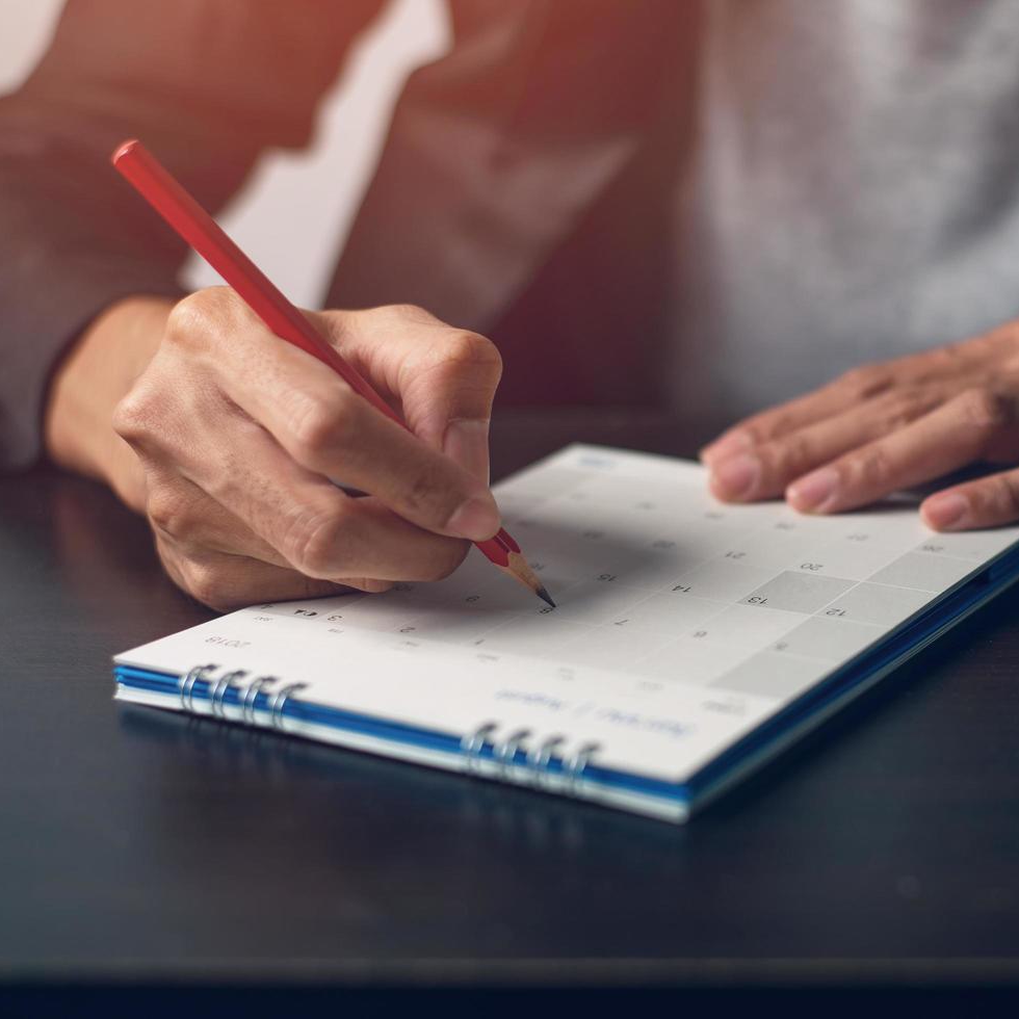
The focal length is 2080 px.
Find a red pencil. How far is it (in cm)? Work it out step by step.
Position in the image: (276, 308)
Opposite edges: (120, 146), (552, 601)
Span in the image = √((552 - 120)² + (601 - 146)²) = 627 px
Physical span ≈ 16.4 cm
Distance = focal length × physical span / span in the image = 2080 × 16.4 / 627 = 54.4 cm
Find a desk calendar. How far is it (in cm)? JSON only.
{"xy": [619, 637], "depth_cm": 52.7}
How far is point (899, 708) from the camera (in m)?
0.52
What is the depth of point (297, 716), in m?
0.50
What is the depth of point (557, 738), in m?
0.47
